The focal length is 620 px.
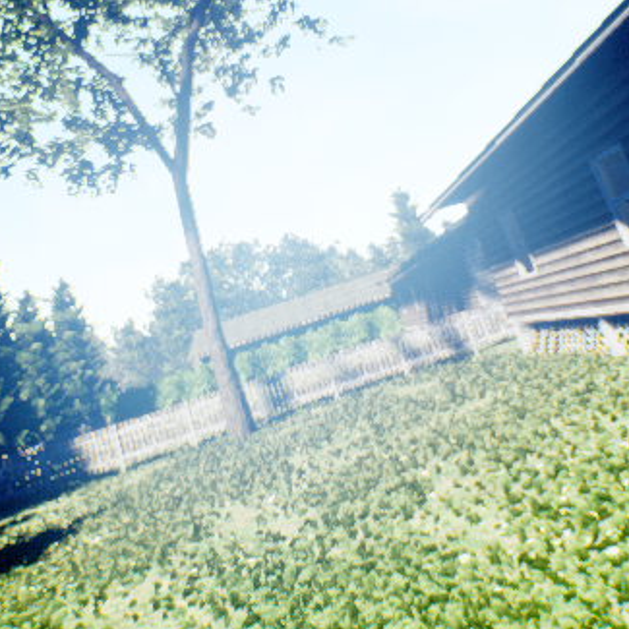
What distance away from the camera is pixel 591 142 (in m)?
10.1

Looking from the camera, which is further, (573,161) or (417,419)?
(417,419)

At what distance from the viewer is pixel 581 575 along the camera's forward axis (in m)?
4.83

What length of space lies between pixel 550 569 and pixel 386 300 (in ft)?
151

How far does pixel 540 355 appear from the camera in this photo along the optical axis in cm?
1549

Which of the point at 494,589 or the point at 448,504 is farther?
the point at 448,504

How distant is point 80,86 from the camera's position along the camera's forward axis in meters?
17.7

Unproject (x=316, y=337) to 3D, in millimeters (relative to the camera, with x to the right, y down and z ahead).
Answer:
(96, 1304, 47150)

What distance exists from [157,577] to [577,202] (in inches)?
357

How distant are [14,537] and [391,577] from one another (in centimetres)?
1150

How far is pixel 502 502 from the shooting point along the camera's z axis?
21.6 feet

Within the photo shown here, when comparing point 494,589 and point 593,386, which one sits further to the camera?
point 593,386

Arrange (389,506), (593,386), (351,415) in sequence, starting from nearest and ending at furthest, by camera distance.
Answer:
(389,506), (593,386), (351,415)

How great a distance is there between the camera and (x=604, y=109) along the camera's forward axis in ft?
30.8

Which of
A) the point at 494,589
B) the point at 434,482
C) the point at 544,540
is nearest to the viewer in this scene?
the point at 494,589

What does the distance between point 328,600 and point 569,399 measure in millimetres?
5662

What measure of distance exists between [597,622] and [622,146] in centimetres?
745

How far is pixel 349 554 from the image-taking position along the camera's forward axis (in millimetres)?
6615

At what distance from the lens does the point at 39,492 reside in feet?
74.5

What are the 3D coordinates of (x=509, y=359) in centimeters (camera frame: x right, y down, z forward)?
(516, 100, 1712)

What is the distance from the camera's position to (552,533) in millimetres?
5658

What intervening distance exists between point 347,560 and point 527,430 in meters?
3.69

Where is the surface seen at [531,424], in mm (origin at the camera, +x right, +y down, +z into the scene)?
(3063, 1452, 9373)
